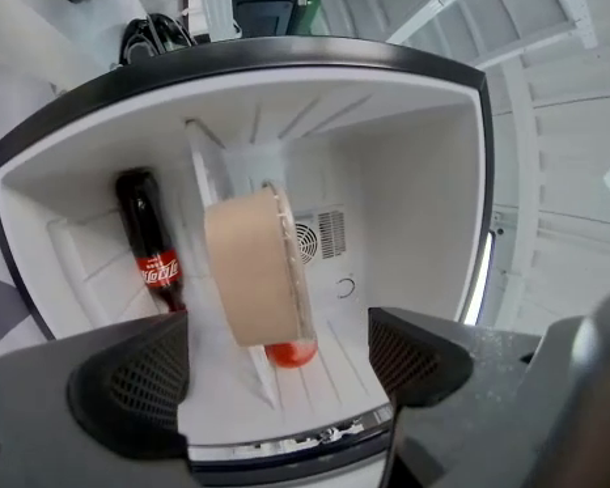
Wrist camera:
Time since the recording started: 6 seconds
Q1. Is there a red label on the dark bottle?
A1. Yes, there is.

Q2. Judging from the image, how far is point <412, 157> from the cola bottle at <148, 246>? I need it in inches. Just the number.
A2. 14.2

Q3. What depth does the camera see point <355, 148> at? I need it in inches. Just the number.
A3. 12.2

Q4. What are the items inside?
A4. They are inside a white, fridge-like compartment with a dark rim.

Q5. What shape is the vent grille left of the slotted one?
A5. Round

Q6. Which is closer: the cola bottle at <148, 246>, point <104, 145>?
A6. point <104, 145>

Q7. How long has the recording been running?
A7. The recording has been running for 6 seconds.

